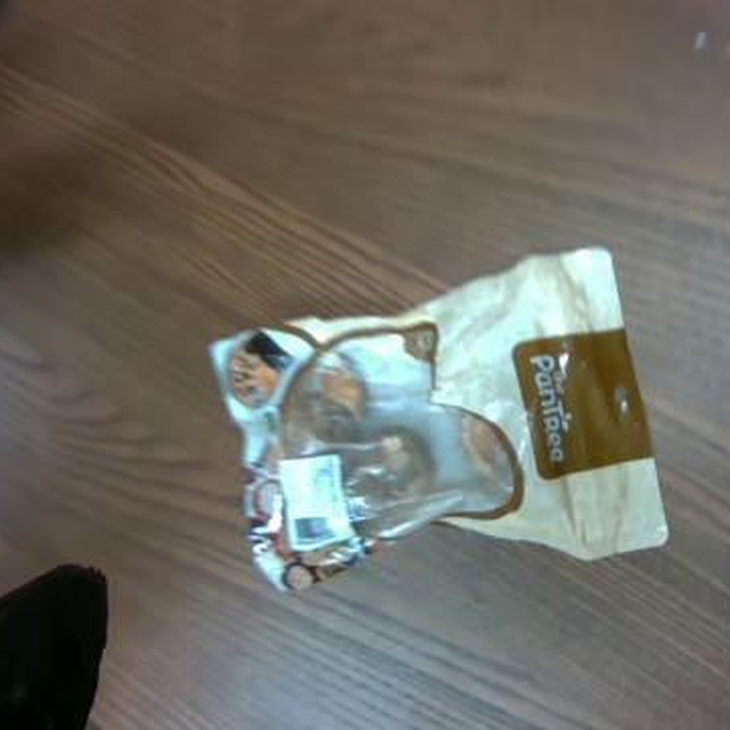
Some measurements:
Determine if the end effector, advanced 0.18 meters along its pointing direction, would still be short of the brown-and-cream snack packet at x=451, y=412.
Yes.
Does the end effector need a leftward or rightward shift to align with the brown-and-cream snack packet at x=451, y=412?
From what I can see, right.
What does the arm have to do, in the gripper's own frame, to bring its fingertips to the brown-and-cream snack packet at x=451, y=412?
Move the gripper 0.013 meters right, 0.096 meters down and 0.231 meters forward.
